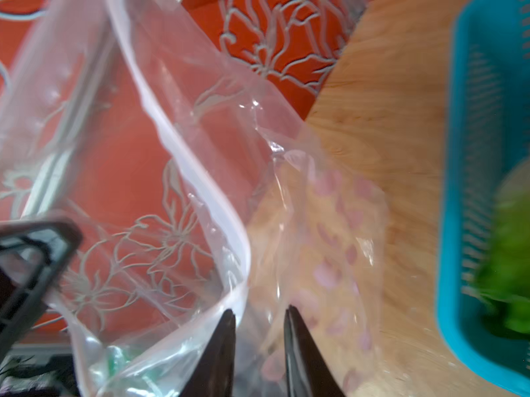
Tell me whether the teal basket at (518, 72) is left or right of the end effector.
right
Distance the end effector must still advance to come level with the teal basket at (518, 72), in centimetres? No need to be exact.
24
